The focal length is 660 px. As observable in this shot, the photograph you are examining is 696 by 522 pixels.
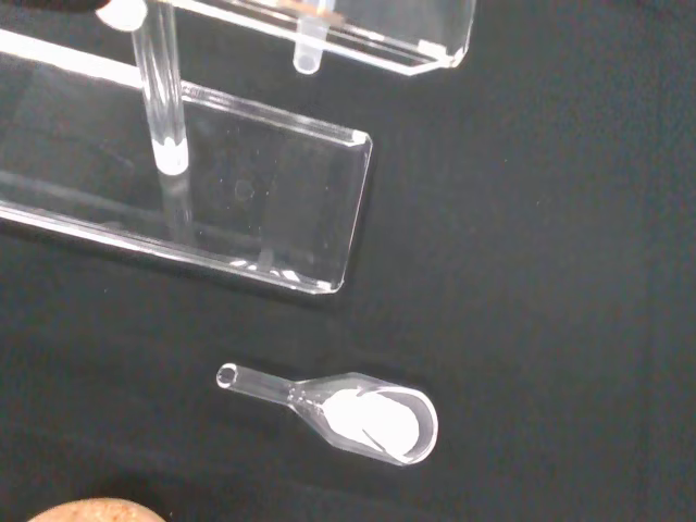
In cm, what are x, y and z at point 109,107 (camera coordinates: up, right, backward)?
(8.2, -12.7, -35.2)

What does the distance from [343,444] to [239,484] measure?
50 millimetres

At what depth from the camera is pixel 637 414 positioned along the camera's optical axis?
1.167 ft

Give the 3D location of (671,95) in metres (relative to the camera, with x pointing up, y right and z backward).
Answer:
(0.108, 0.207, -0.433)

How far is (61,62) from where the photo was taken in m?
0.355

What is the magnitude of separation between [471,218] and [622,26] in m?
0.186

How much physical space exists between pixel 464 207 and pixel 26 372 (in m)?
0.237

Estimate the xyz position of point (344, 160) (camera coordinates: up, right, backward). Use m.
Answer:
(0.057, -0.004, -0.370)

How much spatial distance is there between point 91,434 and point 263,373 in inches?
3.14

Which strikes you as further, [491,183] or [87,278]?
[491,183]

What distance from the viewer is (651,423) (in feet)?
1.168

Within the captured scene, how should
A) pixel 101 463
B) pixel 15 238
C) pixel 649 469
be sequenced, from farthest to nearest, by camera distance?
1. pixel 649 469
2. pixel 15 238
3. pixel 101 463

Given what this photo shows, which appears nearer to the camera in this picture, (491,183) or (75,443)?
(75,443)

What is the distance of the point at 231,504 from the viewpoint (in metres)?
0.302

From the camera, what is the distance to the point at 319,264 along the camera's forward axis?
346mm

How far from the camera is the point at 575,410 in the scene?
0.350m

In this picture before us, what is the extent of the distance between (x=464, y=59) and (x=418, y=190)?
98mm

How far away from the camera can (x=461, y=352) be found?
347 millimetres

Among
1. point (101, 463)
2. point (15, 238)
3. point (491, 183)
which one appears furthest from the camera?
point (491, 183)

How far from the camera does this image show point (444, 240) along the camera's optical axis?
367mm

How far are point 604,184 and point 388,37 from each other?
0.265m

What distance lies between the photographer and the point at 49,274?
0.319 meters

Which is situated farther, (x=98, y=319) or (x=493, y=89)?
(x=493, y=89)
